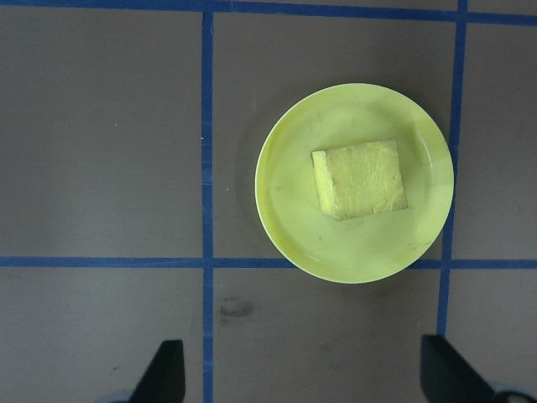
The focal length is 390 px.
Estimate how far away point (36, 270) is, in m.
0.370
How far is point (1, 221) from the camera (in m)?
0.362
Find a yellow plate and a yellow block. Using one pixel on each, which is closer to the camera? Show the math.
Yellow plate: at (294, 210), depth ≈ 37.1 cm
Yellow block: at (359, 179), depth ≈ 32.6 cm
Depths: 32.6 < 37.1
Closer to the camera: yellow block
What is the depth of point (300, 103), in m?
0.350
